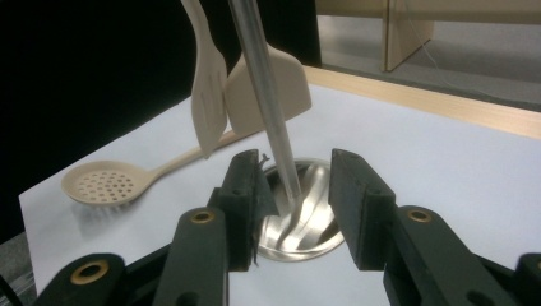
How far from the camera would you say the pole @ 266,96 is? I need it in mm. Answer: It's 230mm away.
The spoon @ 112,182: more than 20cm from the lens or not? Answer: Yes
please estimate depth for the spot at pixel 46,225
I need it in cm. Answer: The spot at pixel 46,225 sits about 38.3cm away.
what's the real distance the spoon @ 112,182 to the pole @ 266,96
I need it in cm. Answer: About 28.4cm.
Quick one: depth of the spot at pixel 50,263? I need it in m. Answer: Looks like 0.332m.
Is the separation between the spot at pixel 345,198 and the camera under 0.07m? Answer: No
